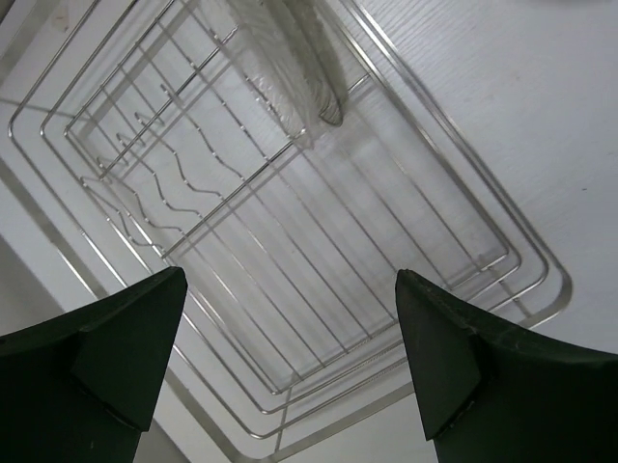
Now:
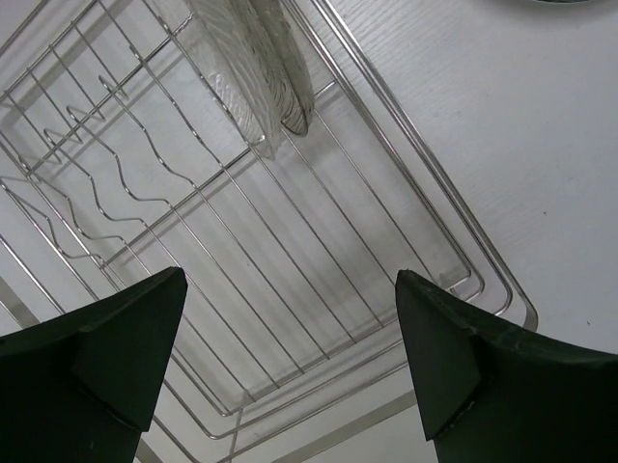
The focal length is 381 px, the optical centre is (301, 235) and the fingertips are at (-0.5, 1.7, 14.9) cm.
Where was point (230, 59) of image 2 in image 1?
[273, 59]
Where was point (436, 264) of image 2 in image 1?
[474, 245]
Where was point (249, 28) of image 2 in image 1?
[288, 34]
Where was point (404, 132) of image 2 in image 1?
[436, 119]
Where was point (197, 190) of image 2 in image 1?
[245, 183]
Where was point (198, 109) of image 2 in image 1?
[244, 110]
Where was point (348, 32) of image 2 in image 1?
[377, 29]
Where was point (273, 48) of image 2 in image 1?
[310, 48]
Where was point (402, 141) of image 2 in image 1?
[434, 127]
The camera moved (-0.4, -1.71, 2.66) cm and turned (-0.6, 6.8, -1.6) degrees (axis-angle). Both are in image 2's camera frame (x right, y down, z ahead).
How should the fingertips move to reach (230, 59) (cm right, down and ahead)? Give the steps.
In image 1: (273, 59)
Lens distortion: small
Without the rotation = (273, 59) rotated by (0.6, -6.8, 1.6) degrees = (232, 50)
Parallax in y = 50 - 59 = -9 px, too small to triangulate
Depth: about 19.1 cm
Right of the camera = (x - centre x) * depth / focal length = (230 - 301) * 19.1 / 381 = -3.6 cm
Down from the camera = (y - centre y) * depth / focal length = (59 - 235) * 19.1 / 381 = -8.8 cm
Offset = (right, down, depth) - fingertips = (-3.6, -8.8, 19.1) - (-0.5, 1.7, 14.9) = (-3.1, -10.5, 4.2) cm
Would the fingertips close on that exact spot? no
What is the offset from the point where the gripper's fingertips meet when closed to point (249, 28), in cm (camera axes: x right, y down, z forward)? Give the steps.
In image 1: (288, 34)
Lens distortion: small
Without the rotation = (288, 34) rotated by (0.6, -6.8, 1.6) degrees = (248, 26)
Parallax in y = 26 - 28 = -2 px, too small to triangulate
Depth: about 18.5 cm
Right of the camera: about -2.6 cm
Down from the camera: about -10.2 cm
Offset = (right, down, depth) - fingertips = (-2.6, -10.2, 18.5) - (-0.5, 1.7, 14.9) = (-2.1, -11.9, 3.6) cm
Would the fingertips close on that exact spot? no
